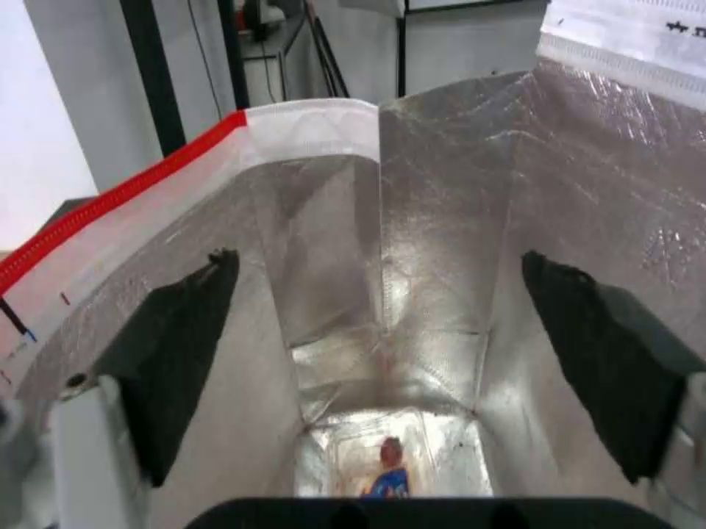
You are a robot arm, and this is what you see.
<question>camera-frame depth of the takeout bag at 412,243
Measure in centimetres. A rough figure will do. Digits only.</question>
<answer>30</answer>
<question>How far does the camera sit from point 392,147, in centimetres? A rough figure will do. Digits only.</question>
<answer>25</answer>
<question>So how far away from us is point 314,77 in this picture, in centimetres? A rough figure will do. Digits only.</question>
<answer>283</answer>
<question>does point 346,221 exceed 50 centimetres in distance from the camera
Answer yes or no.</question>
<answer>no</answer>
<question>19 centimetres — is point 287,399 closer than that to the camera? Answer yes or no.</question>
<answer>no</answer>
